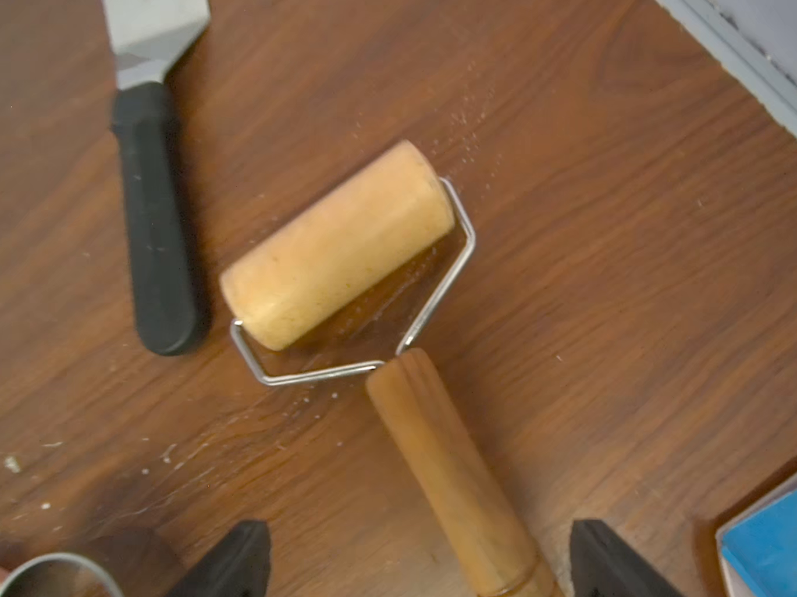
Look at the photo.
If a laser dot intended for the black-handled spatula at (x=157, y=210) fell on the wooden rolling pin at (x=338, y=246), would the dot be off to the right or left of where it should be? right
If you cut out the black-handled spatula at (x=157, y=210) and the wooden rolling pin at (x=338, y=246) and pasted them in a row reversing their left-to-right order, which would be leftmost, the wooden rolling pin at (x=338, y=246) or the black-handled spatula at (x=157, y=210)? the wooden rolling pin
